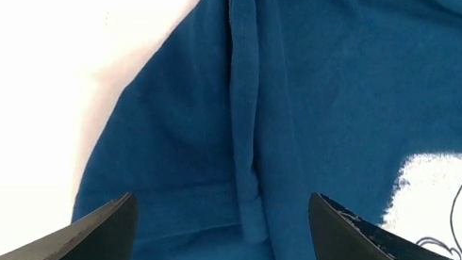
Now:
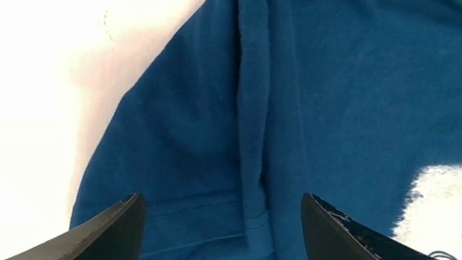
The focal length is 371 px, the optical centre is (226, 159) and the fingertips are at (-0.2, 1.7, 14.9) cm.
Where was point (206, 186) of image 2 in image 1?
[202, 176]
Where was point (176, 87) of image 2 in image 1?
[173, 81]
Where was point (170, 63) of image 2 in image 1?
[167, 59]
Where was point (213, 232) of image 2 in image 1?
[209, 220]
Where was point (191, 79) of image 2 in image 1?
[187, 73]
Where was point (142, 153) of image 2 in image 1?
[142, 143]
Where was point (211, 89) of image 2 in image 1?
[205, 82]
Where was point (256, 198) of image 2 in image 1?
[249, 183]
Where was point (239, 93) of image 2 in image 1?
[231, 84]
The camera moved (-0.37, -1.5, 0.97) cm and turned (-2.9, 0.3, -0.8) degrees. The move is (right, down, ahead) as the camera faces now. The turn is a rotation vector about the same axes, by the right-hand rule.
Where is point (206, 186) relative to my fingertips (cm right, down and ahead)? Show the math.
Same point in image 1: (202, 176)
Lens distortion: small
With the camera's turn undone = (202, 176) rotated by (2.9, -0.3, 0.8) degrees = (200, 157)
Parallax in y = 157 - 186 = -29 px
Pixels from centre = 157 - 159 = -2 px
Depth = (focal length · move down - pixels from centre · move ahead) / parallax = (371 · (-1.5) - (-2) · 0.97) / (-29) = (-556.5 - (-1.94)) / (-29) = -554.56 / (-29) = 19.1 cm
Right of the camera = (x - centre x) · depth / focal length = (206 - 226) · 19.1 / 371 = -1.0 cm
Down from the camera = (y - centre y) · depth / focal length = (186 - 159) · 19.1 / 371 = 1.4 cm
Offset = (right, down, depth) - fingertips = (-1.0, 1.4, 19.1) - (-0.2, 1.7, 14.9) = (-0.8, -0.3, 4.2) cm
Would the fingertips close on that exact spot? no
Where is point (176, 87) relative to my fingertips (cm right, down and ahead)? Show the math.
Same point in image 1: (173, 81)
Lens distortion: small
With the camera's turn undone = (173, 81) rotated by (2.9, -0.3, 0.8) degrees = (172, 60)
Parallax in y = 60 - 87 = -27 px
Pixels from centre = 60 - 159 = -99 px
Depth = (focal length · move down - pixels from centre · move ahead) / parallax = (371 · (-1.5) - (-99) · 0.97) / (-27) = (-556.5 - (-96.03)) / (-27) = -460.47 / (-27) = 17.1 cm
Right of the camera = (x - centre x) · depth / focal length = (176 - 226) · 17.1 / 371 = -2.3 cm
Down from the camera = (y - centre y) · depth / focal length = (87 - 159) · 17.1 / 371 = -3.3 cm
Offset = (right, down, depth) - fingertips = (-2.3, -3.3, 17.1) - (-0.2, 1.7, 14.9) = (-2.1, -5.0, 2.2) cm
Would the fingertips close on that exact spot? no
